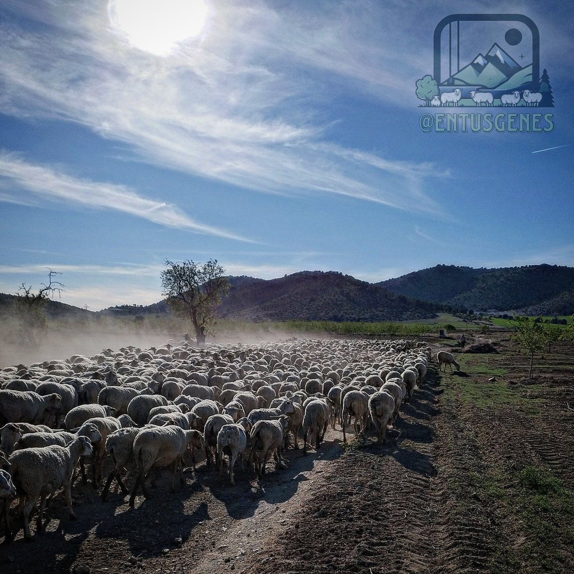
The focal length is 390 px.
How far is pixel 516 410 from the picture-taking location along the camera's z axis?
17.1 metres

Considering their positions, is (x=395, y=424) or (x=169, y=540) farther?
(x=395, y=424)

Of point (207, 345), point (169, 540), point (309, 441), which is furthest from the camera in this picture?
point (207, 345)

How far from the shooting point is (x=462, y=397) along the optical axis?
821 inches

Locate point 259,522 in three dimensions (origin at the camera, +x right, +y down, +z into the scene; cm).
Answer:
(-56, 475, 794)

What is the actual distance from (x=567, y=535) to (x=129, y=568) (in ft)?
25.0

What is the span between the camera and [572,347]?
49.7 metres

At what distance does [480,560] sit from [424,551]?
0.86m

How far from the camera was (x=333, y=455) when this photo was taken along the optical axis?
38.7ft

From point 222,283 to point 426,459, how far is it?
1470 inches

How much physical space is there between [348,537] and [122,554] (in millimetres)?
3925

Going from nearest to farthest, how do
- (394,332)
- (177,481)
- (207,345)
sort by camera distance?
(177,481)
(207,345)
(394,332)

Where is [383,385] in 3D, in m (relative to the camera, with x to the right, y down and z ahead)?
(3.61, 3.72, 14.75)

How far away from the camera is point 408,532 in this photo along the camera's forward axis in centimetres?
723

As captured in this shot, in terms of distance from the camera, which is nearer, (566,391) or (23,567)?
(23,567)

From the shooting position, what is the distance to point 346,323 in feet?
239

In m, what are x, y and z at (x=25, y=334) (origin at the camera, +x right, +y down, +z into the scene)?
(-26.32, 4.79, 39.80)

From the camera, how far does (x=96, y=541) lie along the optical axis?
7050 millimetres

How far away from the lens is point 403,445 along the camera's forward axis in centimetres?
1260

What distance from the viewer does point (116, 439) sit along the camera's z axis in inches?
341

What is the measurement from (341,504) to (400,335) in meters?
58.4

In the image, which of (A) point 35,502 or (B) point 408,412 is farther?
(B) point 408,412

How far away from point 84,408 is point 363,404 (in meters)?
8.59
